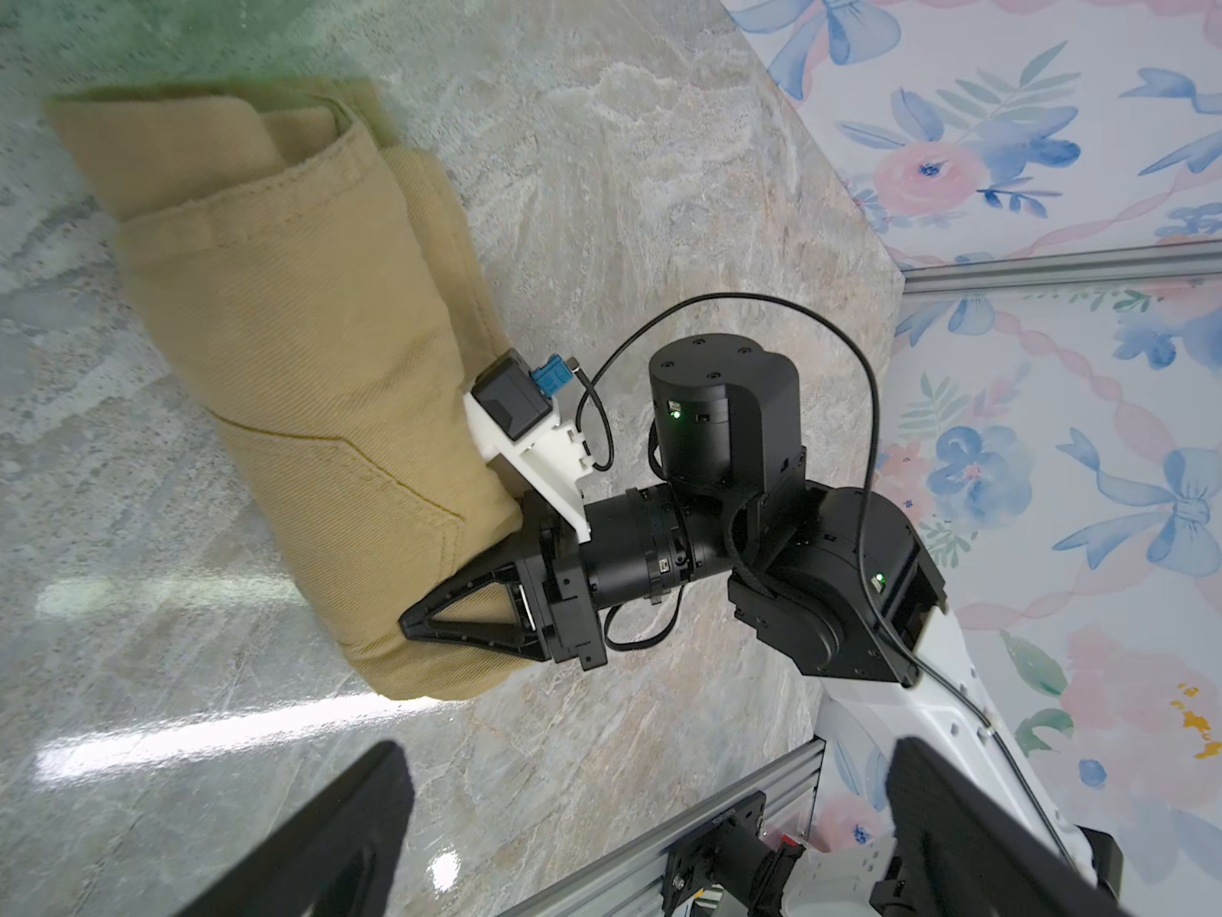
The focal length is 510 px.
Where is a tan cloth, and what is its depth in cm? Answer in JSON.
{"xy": [302, 281], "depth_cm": 17.0}
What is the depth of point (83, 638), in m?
0.208
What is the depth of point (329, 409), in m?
0.185
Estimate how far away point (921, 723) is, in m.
0.252
